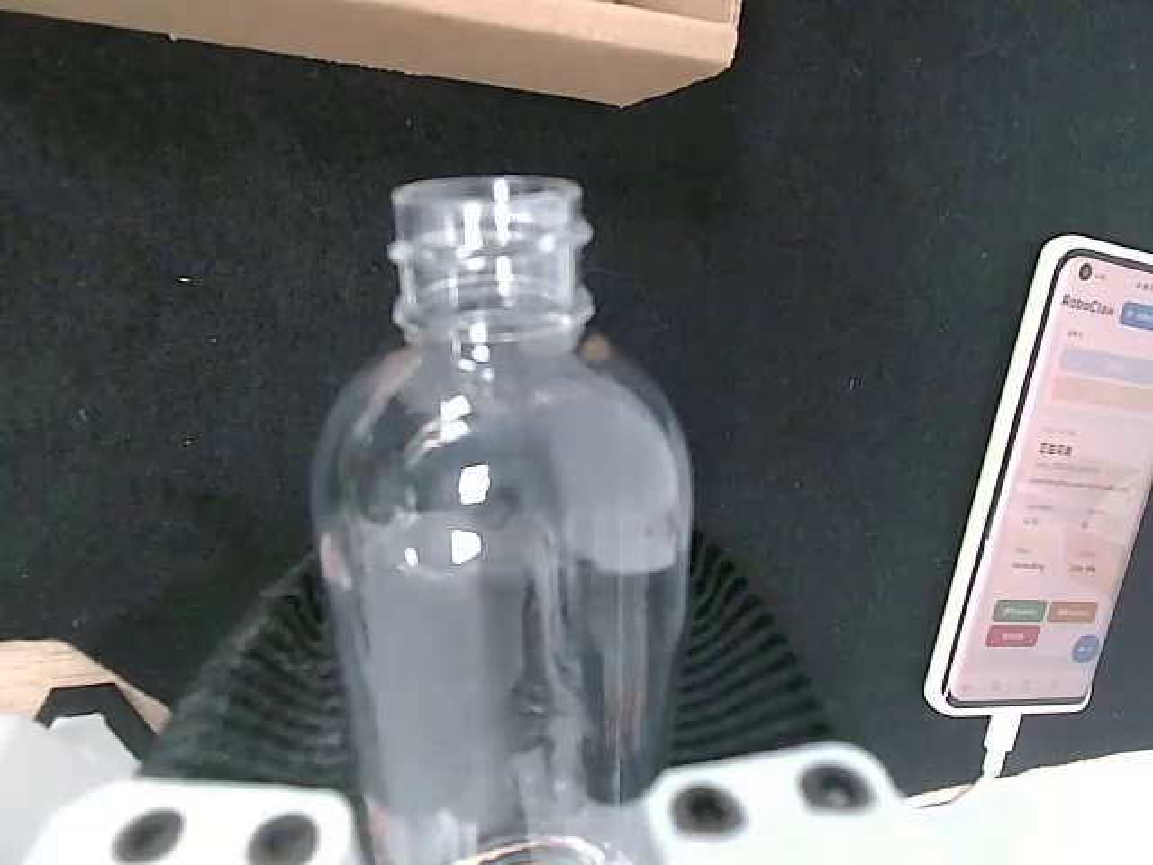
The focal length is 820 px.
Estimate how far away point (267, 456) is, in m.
0.197
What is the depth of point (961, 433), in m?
0.253
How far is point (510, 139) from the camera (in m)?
0.196
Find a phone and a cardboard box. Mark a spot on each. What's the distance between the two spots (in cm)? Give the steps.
Phone: at (1067, 473), depth ≈ 26.9 cm
Cardboard box: at (615, 53), depth ≈ 14.4 cm
Gap across the image ≈ 17.5 cm
Depth gap = 26.9 − 14.4 = 12.5 cm
Straight-line distance = √(gap across the image² + depth gap²) = √(17.5² + 12.5²) = 21.5 cm
